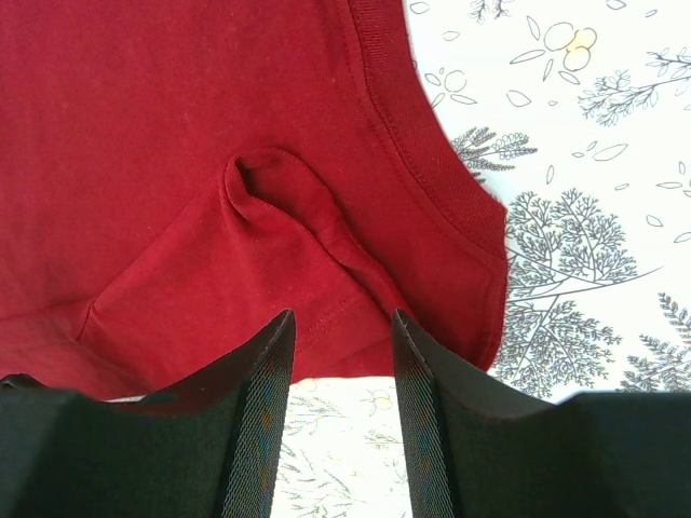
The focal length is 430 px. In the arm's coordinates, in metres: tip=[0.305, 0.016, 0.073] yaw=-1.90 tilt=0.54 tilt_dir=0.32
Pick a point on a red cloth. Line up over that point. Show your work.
Red cloth: at (219, 164)
Spot straight below the gripper: (386, 252)
Gap right in the image: about -0.086 m
Gap up in the image: about 0.036 m
Image right, in the arm's axes = (cos(yaw), sin(yaw)) = (cos(-1.90), sin(-1.90)) = (-0.323, -0.946)
Image up, in the arm's axes = (-sin(yaw), cos(yaw)) = (0.946, -0.323)
Move = gap right * image right + gap up * image up = -0.086 * (-0.323, -0.946) + 0.036 * (0.946, -0.323) = (0.062, 0.070) m
New position = tip + move = (0.305, 0.016) + (0.062, 0.070) = (0.367, 0.086) m
Distance to move = sqrt(0.062^2 + 0.070^2) = 0.094 m
Lined up before moving (within 0.02 m)? 0.094 >= 0.02, so no
